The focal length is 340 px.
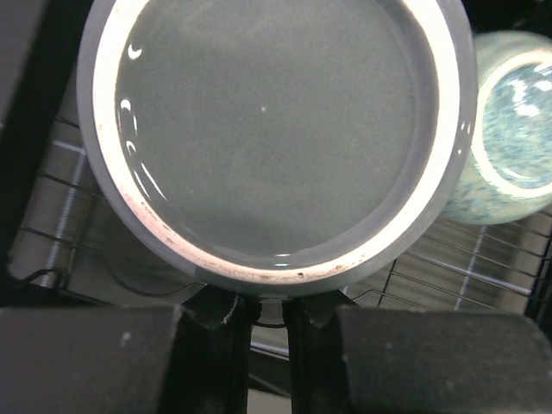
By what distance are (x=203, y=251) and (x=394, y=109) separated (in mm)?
52

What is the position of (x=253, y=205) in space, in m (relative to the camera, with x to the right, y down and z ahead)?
(-0.005, -0.001, 0.076)

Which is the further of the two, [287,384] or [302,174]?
[287,384]

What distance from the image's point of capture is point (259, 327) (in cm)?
26.6

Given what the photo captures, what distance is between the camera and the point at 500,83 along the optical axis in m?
0.165

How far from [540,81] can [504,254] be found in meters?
0.190

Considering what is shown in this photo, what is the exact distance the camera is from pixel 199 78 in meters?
0.070

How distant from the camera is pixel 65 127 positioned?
22.8 centimetres

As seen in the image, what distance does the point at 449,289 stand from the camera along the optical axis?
0.980 feet

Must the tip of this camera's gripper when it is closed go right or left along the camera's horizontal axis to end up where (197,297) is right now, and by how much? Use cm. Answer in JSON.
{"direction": "left", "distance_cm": 1.7}

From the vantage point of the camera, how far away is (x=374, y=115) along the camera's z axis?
0.236 feet

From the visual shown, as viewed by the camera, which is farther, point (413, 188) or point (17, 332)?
point (413, 188)

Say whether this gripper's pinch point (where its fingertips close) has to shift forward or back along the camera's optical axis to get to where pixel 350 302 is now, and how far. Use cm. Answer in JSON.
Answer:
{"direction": "back", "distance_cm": 6.4}

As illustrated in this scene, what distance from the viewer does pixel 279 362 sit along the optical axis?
0.237m

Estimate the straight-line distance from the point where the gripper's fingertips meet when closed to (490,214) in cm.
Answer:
12.2

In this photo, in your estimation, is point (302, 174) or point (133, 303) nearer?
point (302, 174)

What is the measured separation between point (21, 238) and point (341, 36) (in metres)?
0.252

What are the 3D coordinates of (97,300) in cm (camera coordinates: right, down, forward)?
(-12.6, 6.4, 23.5)

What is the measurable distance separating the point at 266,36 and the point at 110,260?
22.0cm

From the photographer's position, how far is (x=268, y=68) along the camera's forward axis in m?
0.070

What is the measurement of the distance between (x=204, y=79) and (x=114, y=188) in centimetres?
3.0

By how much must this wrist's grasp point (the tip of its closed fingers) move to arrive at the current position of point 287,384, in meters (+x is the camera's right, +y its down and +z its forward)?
(0.010, 0.092, 0.062)

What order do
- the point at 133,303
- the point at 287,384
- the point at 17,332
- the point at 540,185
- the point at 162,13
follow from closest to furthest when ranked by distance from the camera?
the point at 17,332
the point at 162,13
the point at 540,185
the point at 287,384
the point at 133,303

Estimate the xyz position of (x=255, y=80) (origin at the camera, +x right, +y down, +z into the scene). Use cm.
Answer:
(-0.4, -2.7, 7.0)

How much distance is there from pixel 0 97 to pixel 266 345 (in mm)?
232

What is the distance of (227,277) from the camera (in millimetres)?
77

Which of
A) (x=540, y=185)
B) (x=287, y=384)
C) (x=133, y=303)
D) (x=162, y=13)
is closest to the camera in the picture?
(x=162, y=13)
